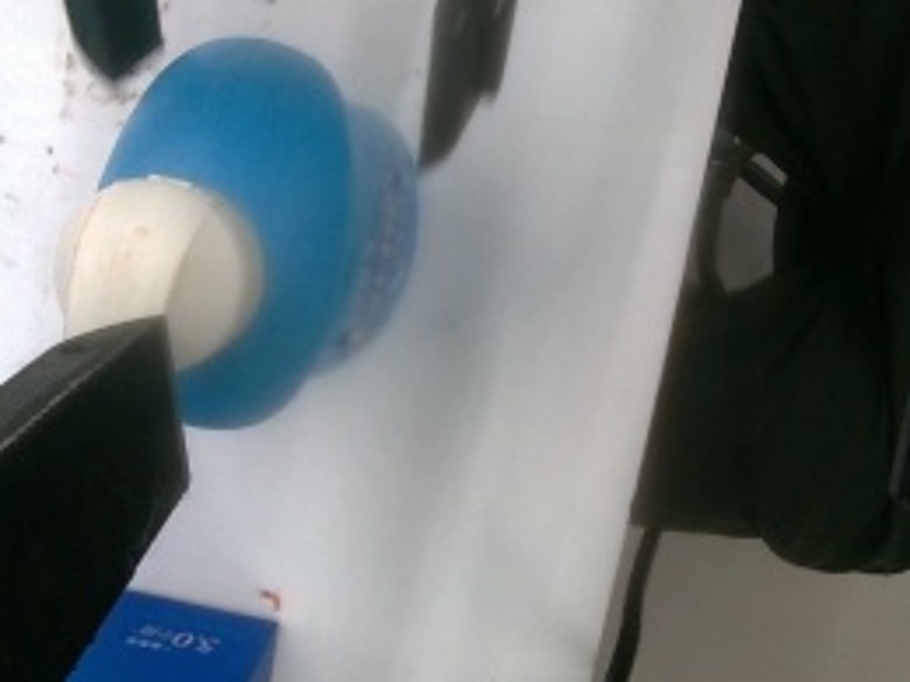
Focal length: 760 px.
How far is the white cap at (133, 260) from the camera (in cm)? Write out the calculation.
Physical size ~ 3.3 cm
Edge pixels: (60, 239), (258, 296)
Size in pixels = sqrt((258 - 60)**2 + (296 - 239)**2) = 206 px
Distance from the camera = focal length * physical size / size in pixels = 760 * 3.3 / 206 = 12.2 cm
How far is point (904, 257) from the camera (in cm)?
40.5
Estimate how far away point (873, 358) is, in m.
0.41
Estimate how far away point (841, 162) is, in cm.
43.3
